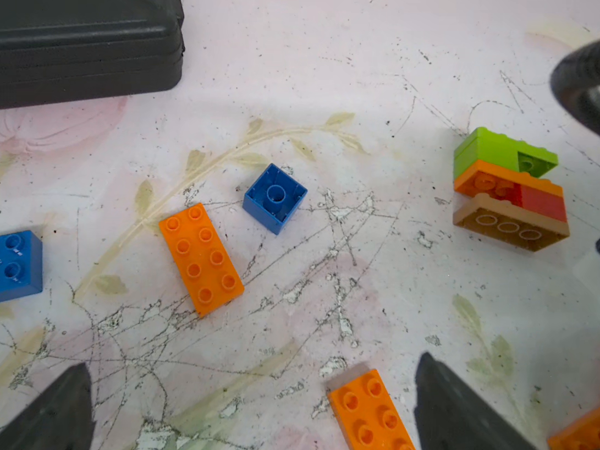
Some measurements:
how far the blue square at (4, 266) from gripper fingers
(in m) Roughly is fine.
0.18
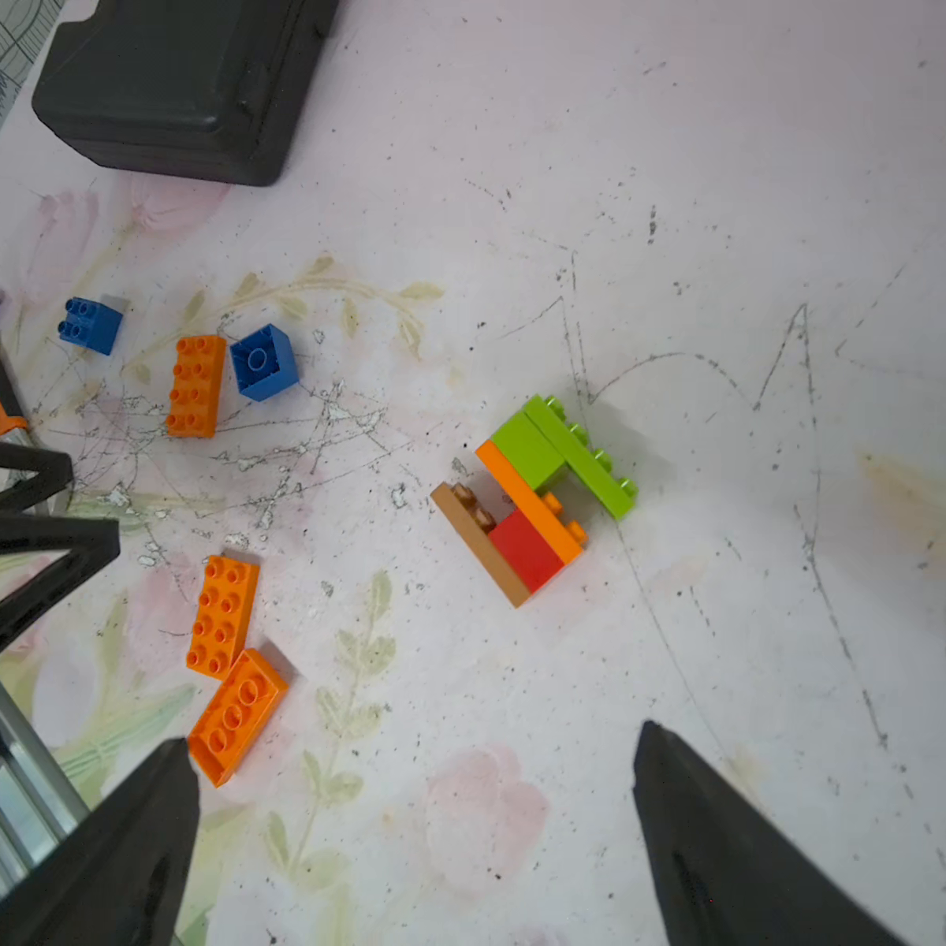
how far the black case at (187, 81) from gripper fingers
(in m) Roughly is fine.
0.37
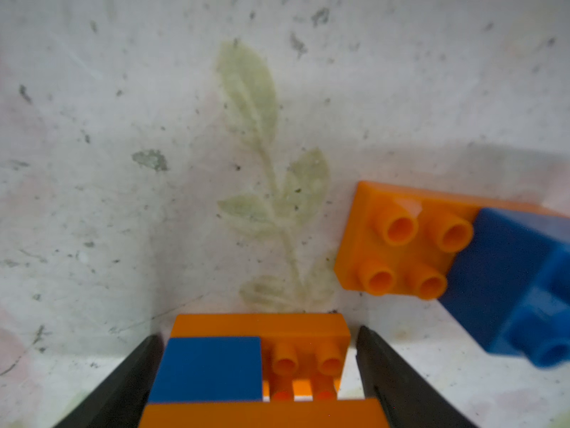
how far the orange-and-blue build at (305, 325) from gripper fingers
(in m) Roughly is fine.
0.02
